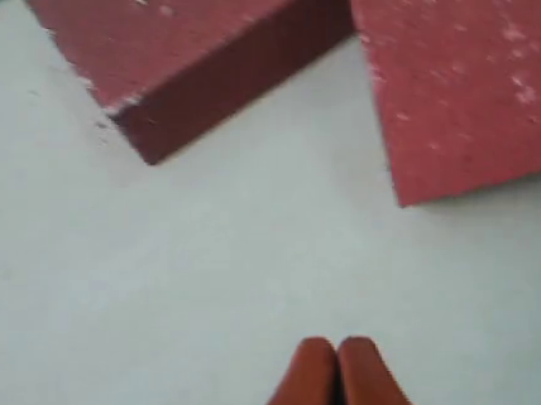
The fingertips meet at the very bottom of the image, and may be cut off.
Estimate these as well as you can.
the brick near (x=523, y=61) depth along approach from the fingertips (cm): 14
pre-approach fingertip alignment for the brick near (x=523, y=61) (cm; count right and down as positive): 7, -5
